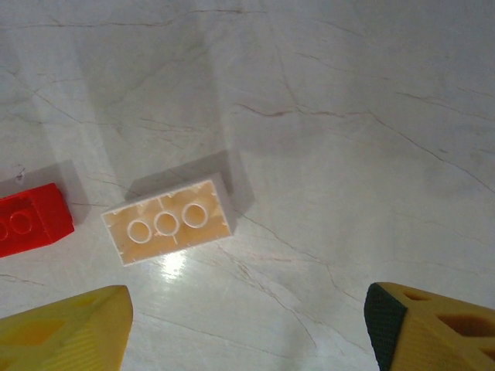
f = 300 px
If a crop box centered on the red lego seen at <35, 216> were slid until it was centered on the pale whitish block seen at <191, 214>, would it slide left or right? right
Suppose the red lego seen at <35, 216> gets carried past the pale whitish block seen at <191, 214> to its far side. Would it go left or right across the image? right
